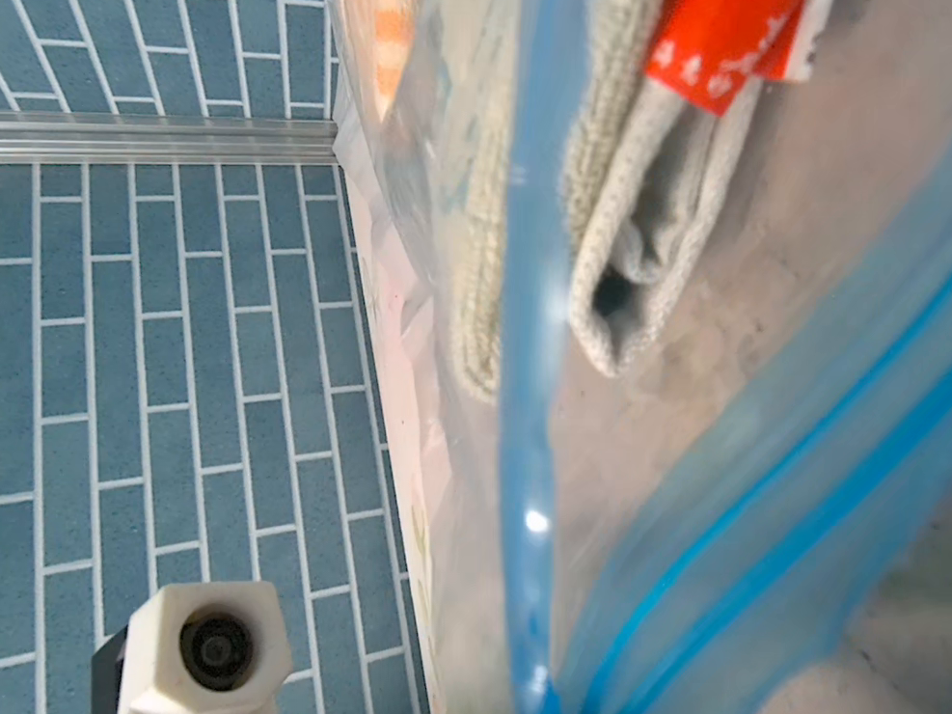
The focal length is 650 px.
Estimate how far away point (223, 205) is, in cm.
69.9
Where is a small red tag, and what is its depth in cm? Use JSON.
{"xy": [727, 14], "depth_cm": 8.1}
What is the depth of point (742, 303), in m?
0.116
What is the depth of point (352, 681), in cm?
58.3
